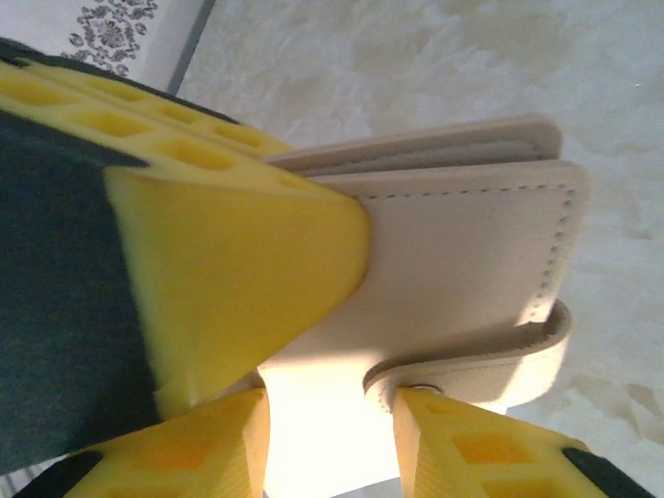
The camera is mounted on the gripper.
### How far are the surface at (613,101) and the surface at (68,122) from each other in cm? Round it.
24cm

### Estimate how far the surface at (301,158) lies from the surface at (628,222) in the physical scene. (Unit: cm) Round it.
18cm

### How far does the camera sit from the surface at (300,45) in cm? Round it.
38cm

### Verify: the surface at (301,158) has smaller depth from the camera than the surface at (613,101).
yes

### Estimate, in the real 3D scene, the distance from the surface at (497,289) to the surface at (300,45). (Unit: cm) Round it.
37cm

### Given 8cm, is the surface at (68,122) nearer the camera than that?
yes

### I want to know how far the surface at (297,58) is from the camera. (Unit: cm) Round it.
37cm

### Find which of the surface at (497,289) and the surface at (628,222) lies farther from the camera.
the surface at (628,222)

